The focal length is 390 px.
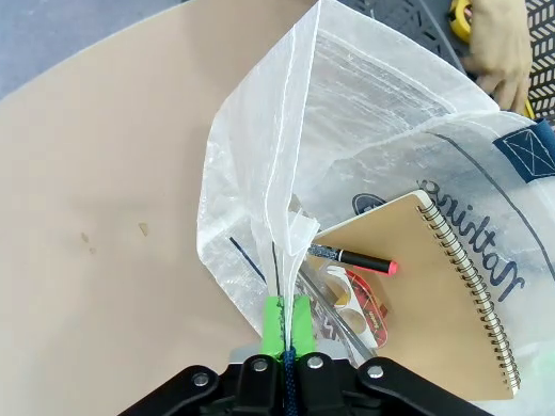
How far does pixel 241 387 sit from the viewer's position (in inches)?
3.58

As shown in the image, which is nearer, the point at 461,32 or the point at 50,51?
the point at 461,32

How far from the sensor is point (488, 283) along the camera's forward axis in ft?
0.86

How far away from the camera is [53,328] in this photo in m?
0.33

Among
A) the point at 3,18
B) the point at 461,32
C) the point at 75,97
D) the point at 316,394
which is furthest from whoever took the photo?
the point at 3,18

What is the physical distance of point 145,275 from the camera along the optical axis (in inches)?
13.83

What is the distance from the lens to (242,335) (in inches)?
14.43

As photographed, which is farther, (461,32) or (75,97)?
(461,32)

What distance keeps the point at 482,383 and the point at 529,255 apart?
0.12 metres

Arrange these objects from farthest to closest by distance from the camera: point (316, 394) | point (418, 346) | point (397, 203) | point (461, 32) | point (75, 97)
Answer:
point (461, 32) → point (75, 97) → point (418, 346) → point (397, 203) → point (316, 394)

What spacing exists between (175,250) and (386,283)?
19.4 cm

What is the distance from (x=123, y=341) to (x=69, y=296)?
0.07 meters

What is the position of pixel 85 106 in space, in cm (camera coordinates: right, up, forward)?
(-19.0, 10.1, 34.3)

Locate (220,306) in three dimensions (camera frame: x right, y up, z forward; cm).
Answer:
(-5.6, -9.5, 36.4)

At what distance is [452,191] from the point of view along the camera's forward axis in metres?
0.24

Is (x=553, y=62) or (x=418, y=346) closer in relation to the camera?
(x=418, y=346)

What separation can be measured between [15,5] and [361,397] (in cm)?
172.9

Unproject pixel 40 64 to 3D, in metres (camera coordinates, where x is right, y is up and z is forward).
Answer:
(-0.872, 0.523, 1.163)

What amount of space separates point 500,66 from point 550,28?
0.422 ft

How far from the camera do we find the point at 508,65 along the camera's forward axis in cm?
31.2

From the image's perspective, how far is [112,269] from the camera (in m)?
0.34

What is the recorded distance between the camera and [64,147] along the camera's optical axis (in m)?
0.34

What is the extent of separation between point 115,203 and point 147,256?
59 mm
